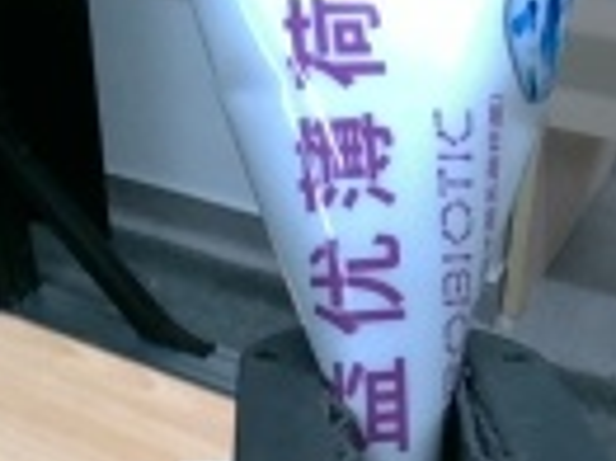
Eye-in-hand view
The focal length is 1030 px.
**Question:** Depth estimate for pixel column 86, row 416, please. In m, please.
**Answer:** 0.504 meters

**Question:** Of the two, pixel column 58, row 171 and pixel column 369, row 317, which is closest to the camera?
**Answer:** pixel column 369, row 317

**Question:** Please report the distance between the lens and the white toothpaste tube at column 383, row 87. In m, please.
**Answer:** 0.083 meters

**Question:** Determine the distance from pixel column 604, row 284 to the white toothpaste tube at column 383, row 87. In m, please.
**Answer:** 1.612 meters

**Question:** Find the depth of pixel column 39, row 453. In m, please.
**Answer:** 0.482 meters

**Question:** distance from camera to pixel column 162, row 82, in m?
**Answer:** 1.643 meters

**Question:** I want the one farther from the camera, pixel column 604, row 284 or pixel column 514, row 458.
**Answer:** pixel column 604, row 284

**Question:** Measure pixel column 58, row 171 to pixel column 86, row 416, straight line. In m, please.
**Answer:** 1.165 meters

